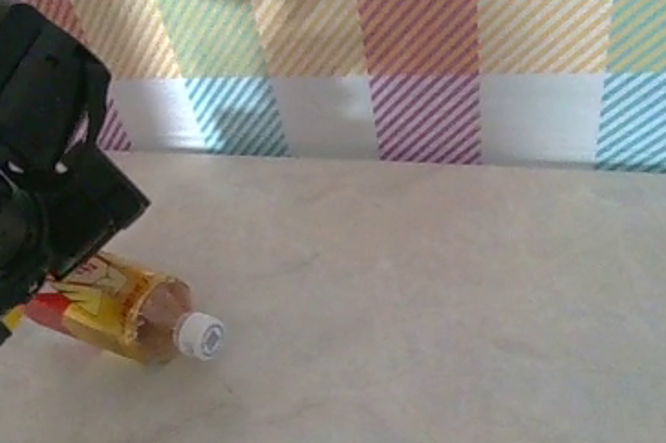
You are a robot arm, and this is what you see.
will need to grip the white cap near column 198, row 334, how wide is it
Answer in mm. 33 millimetres.
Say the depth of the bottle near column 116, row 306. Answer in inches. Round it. 20 inches.
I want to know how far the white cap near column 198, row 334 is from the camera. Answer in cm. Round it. 48 centimetres.
